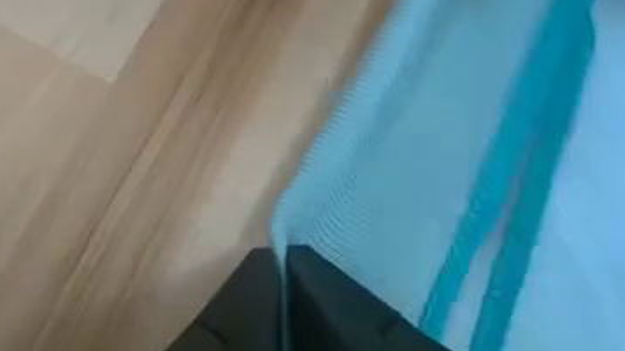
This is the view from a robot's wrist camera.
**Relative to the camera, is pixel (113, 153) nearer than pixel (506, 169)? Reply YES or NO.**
YES

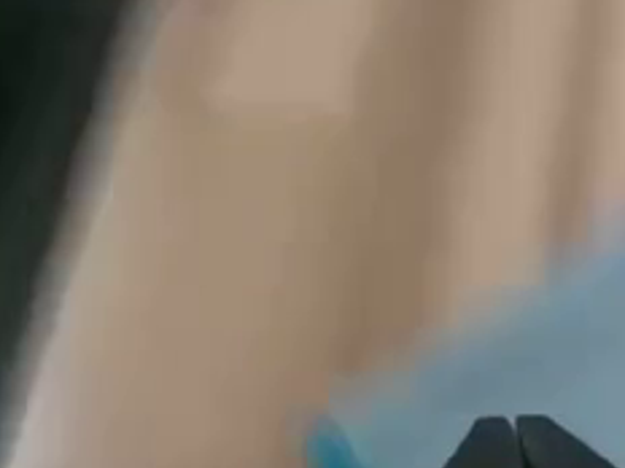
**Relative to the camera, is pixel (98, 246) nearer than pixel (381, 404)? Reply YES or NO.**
NO

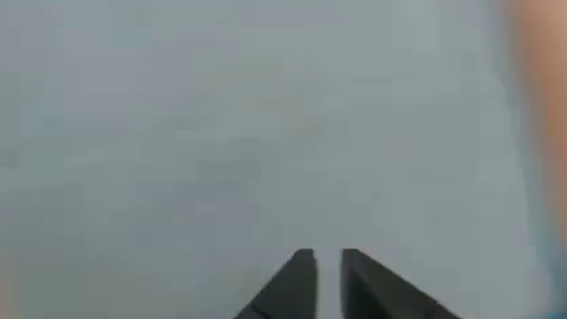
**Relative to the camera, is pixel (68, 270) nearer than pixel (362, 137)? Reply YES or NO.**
YES

